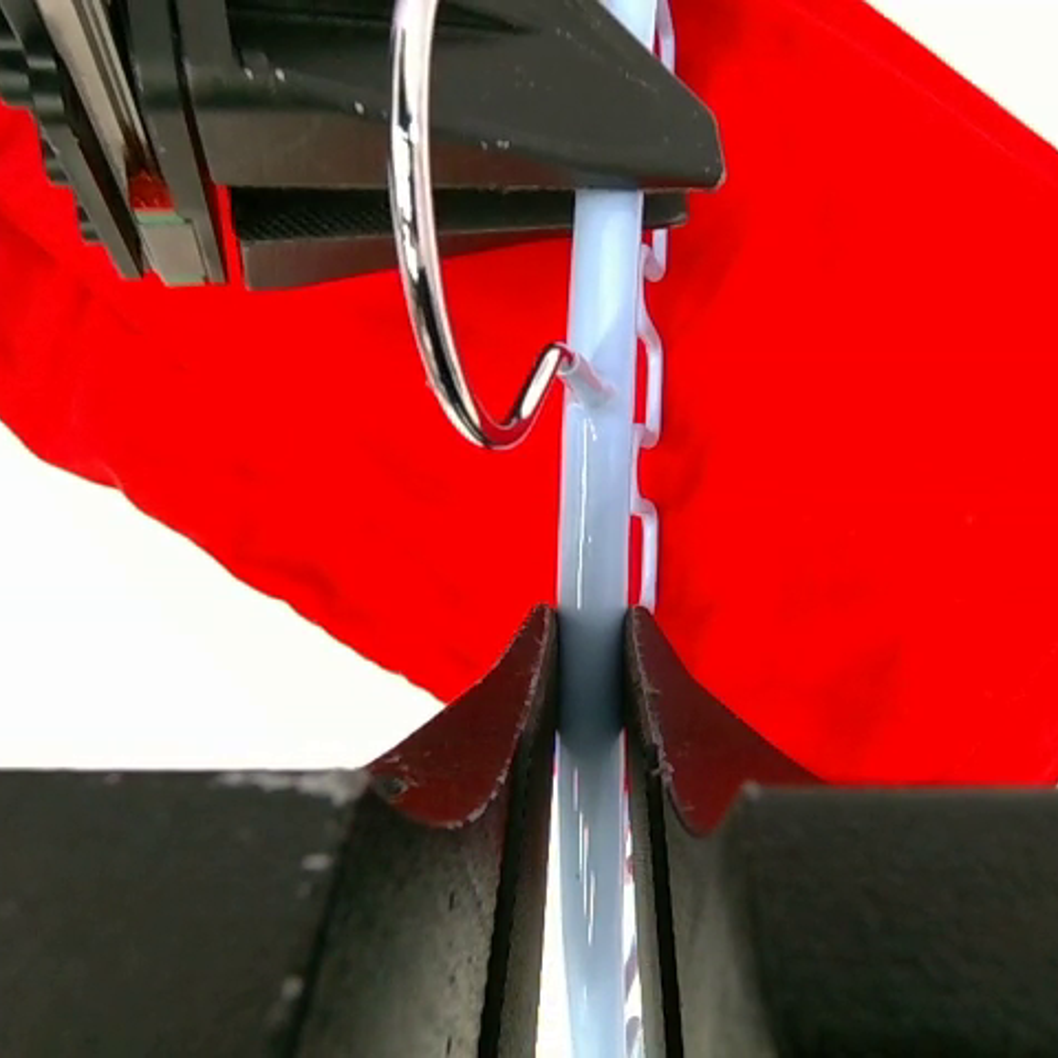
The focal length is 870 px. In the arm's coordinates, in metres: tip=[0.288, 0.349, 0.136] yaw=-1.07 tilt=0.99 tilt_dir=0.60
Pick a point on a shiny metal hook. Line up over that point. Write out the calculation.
Shiny metal hook: pixel (413, 221)
Spot straight below the gripper: (588, 632)
Error right in the picture ≈ -0.013 m
Error up in the picture ≈ 0.049 m
Picture right, in the arm's axes = (cos(yaw), sin(yaw)) = (cos(-1.07), sin(-1.07)) = (0.480, -0.877)
Picture up, in the arm's axes = (-sin(yaw), cos(yaw)) = (0.877, 0.480)
Move = error right × picture right + error up × picture up = -0.013 × (0.480, -0.877) + 0.049 × (0.877, 0.480) = (0.037, 0.035) m
New position = tip + move = (0.288, 0.349) + (0.037, 0.035) = (0.325, 0.384) m
Length of the move = √(0.037² + 0.035²) = 0.051 m
Lined up to begin with (within 0.02 m)? 0.051 ≥ 0.02, so no
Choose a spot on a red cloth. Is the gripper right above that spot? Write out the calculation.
Red cloth: pixel (970, 439)
Spot straight below the gripper: (588, 632)
Error right in the picture ≈ 0.088 m
Error up in the picture ≈ 0.050 m
Picture right, in the arm's axes = (cos(yaw), sin(yaw)) = (cos(-1.07), sin(-1.07)) = (0.480, -0.877)
Picture up, in the arm's axes = (-sin(yaw), cos(yaw)) = (0.877, 0.480)
Move = error right × picture right + error up × picture up = 0.088 × (0.480, -0.877) + 0.050 × (0.877, 0.480) = (0.086, -0.053) m
New position = tip + move = (0.288, 0.349) + (0.086, -0.053) = (0.374, 0.296) m
Length of the move = √(0.086² + (-0.053)²) = 0.101 m
Lined up (within 0.02 m)? 0.101 ≥ 0.02, so no
